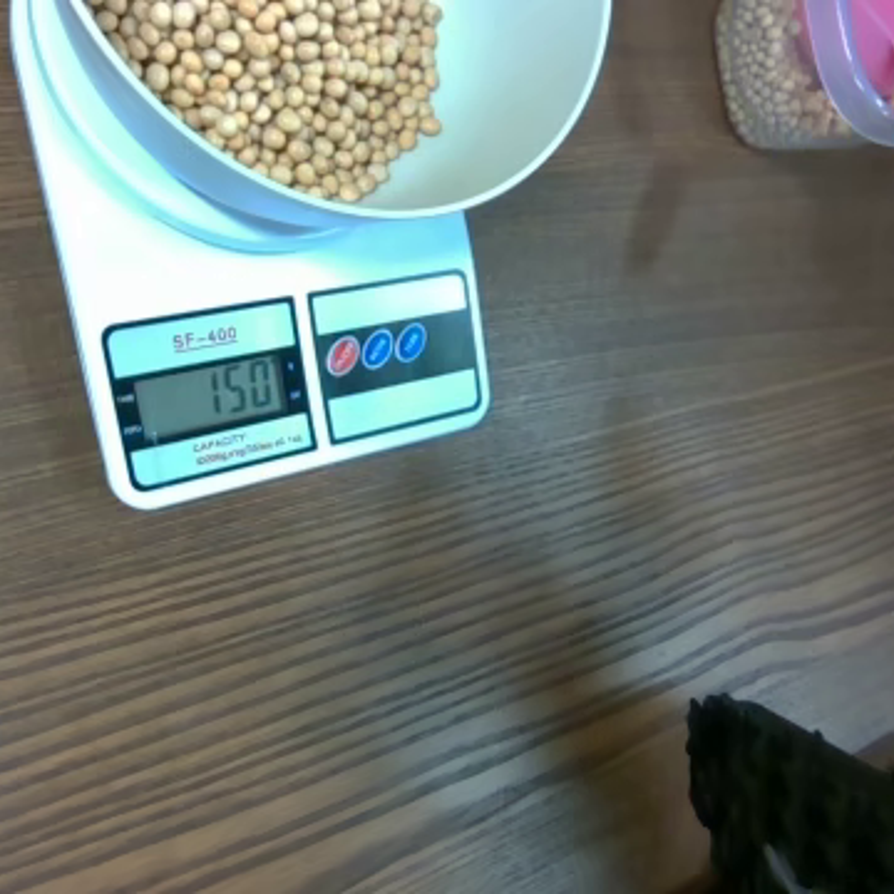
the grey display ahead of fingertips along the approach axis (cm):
18.5
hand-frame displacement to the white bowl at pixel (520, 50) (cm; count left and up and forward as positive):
-6.0, 7.4, 22.0
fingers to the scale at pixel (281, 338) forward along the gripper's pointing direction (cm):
20.0
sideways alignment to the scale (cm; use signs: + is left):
1.9
